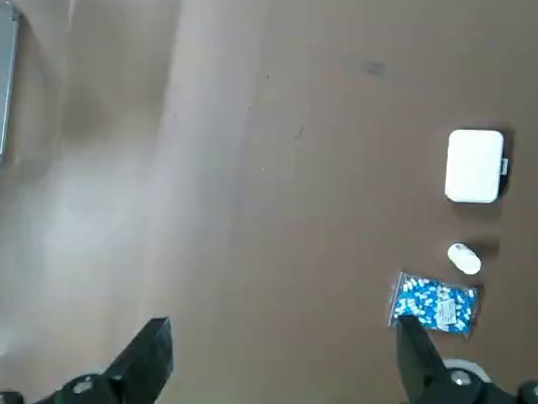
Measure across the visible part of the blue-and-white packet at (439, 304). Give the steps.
Physical size ~ 14.5 cm
Edges: (392, 298), (478, 309)
Size in the image = sqrt((478 - 392)**2 + (309 - 298)**2) = 87 px
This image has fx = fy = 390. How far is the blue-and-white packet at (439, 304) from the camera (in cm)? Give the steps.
Distance from the camera = focal length * physical size / size in the image = 390 * 14.5 / 87 = 65.0 cm
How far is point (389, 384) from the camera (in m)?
0.666
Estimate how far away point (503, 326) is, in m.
0.647
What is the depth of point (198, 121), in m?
0.602
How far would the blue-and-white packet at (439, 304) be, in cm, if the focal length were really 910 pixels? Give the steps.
Distance from the camera = focal length * physical size / size in the image = 910 * 14.5 / 87 = 151.7 cm
